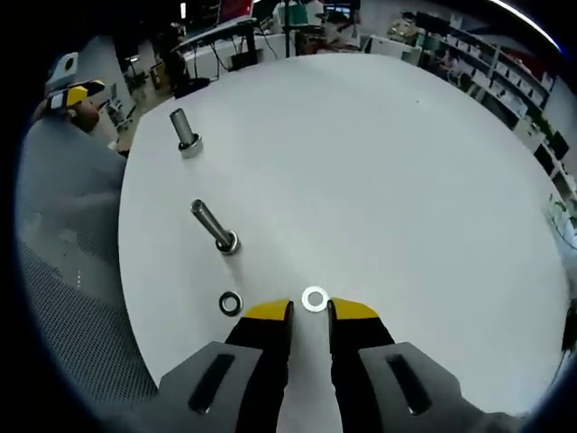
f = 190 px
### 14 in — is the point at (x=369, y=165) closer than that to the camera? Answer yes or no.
yes

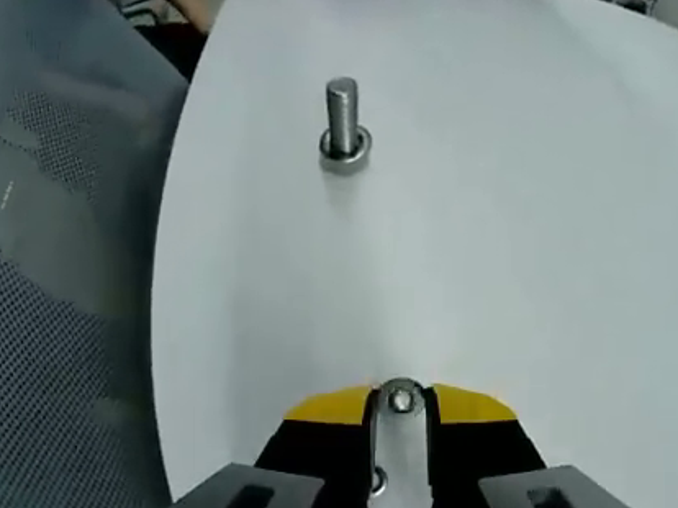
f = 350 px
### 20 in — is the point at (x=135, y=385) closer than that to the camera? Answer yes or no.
yes

